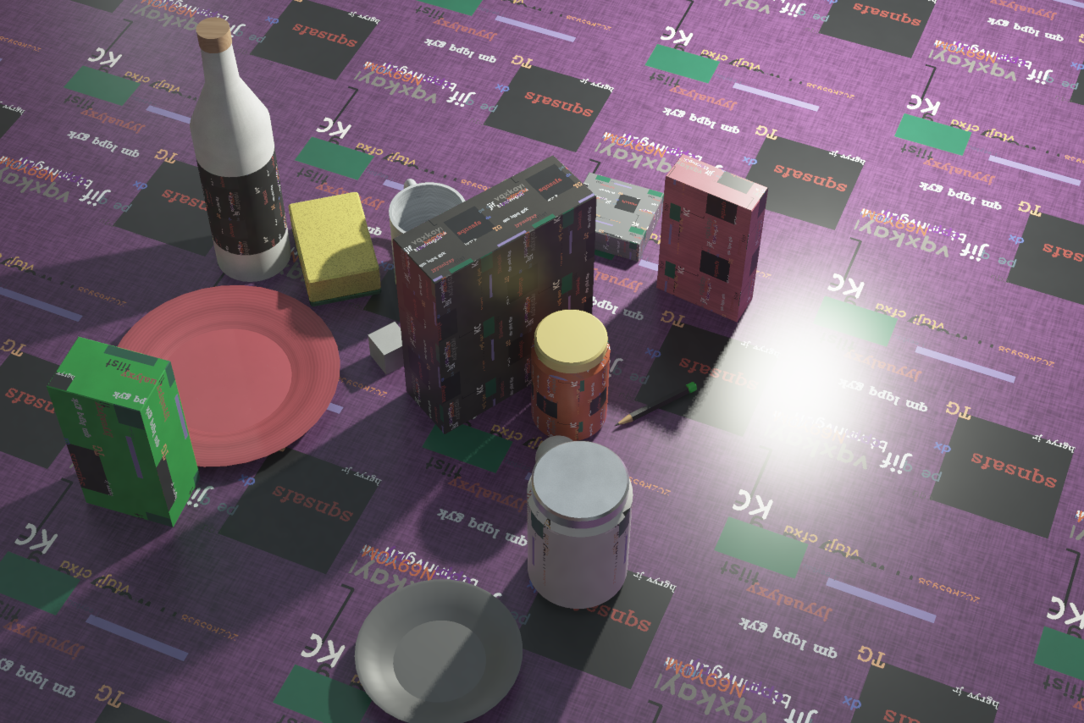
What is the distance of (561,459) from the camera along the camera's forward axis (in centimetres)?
150.0

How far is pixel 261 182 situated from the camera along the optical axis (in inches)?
67.53

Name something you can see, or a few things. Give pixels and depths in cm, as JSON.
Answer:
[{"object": "pencil", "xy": [659, 403], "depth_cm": 170.4}, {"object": "jar", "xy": [578, 524], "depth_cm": 146.6}]

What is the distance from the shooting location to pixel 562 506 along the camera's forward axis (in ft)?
4.821

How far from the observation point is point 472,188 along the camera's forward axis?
189.6 centimetres

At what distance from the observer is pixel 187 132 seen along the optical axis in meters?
1.949

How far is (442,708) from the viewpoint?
4.915 feet

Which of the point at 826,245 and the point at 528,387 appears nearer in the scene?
the point at 528,387

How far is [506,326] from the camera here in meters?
1.634

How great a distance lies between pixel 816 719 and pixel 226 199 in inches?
29.09

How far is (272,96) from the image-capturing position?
1.985 metres

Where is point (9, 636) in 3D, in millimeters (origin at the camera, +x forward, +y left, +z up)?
(1551, 464, -240)

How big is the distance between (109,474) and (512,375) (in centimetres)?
38.4

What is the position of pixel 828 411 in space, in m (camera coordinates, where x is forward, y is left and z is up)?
(1.708, -0.275, -0.048)

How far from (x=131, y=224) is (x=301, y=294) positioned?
0.209 metres

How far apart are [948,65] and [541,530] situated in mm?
850

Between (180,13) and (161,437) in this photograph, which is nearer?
(161,437)

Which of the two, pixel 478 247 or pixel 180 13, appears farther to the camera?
pixel 180 13
